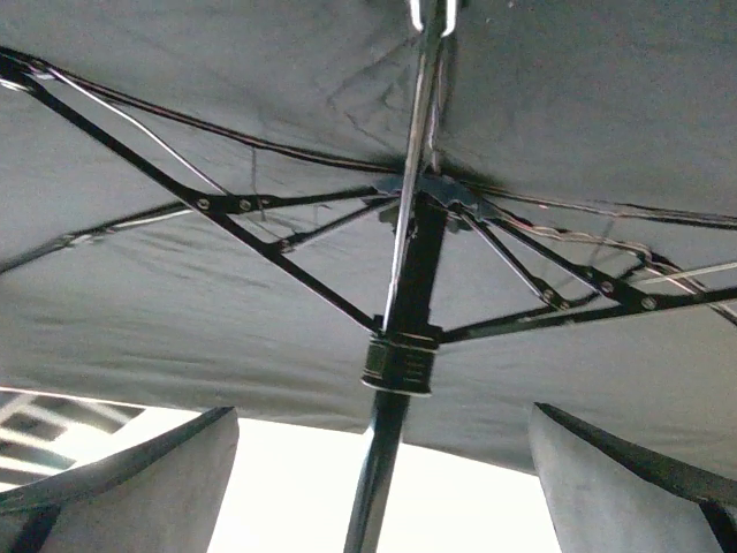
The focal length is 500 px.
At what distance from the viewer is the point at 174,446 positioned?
4.03 inches

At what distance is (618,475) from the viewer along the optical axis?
0.283 feet

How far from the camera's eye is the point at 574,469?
0.11 meters

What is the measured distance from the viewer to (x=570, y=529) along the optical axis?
0.11 metres

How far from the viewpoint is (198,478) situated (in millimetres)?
114

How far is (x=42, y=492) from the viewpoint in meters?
0.07

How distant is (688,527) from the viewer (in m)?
0.07

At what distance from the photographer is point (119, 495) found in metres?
0.08
